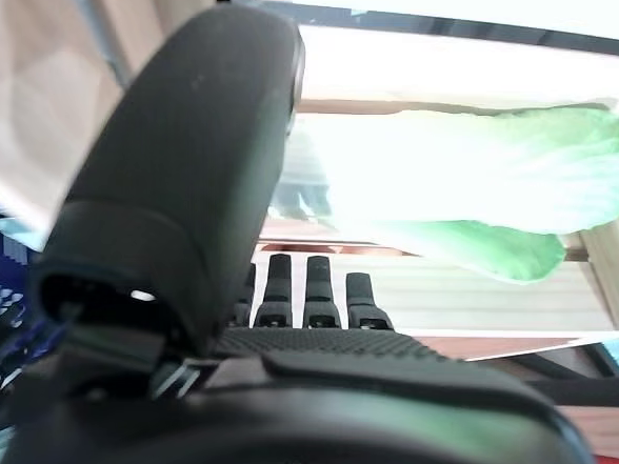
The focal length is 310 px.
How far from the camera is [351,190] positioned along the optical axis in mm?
210

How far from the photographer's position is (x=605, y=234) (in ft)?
0.910

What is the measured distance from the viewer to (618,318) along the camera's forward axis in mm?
264

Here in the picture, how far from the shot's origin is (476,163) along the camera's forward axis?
0.210 metres

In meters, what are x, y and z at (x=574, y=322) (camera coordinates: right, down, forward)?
(0.217, 0.075, 0.270)

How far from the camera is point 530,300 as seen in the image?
275mm

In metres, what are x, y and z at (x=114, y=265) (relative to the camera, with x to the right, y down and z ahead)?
(-0.030, 0.005, 0.047)

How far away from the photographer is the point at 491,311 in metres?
0.268

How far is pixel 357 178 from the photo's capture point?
0.686 ft

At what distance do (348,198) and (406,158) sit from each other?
0.147 feet

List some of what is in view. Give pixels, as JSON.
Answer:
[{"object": "pale green leafy cabbage", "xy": [486, 183]}]

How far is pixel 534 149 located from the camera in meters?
0.207
